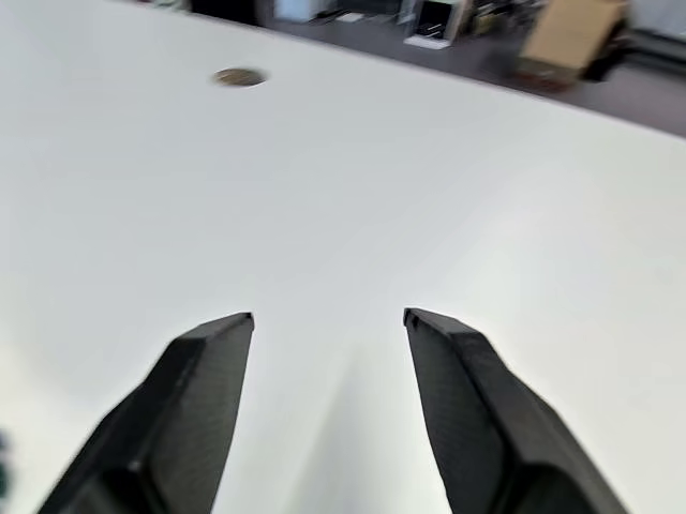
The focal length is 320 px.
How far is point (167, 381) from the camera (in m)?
0.062
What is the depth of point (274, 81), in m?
0.339
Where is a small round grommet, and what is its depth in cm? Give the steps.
Position in the image: (237, 76)
Endpoints: (212, 77), (265, 77)
Size in pixels = 265 - 212 = 53 px
Physical size ≈ 5.4 cm
Distance = focal length * physical size / size in pixels = 320 * 5.4 / 53 = 32.6 cm
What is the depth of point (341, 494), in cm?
11.7
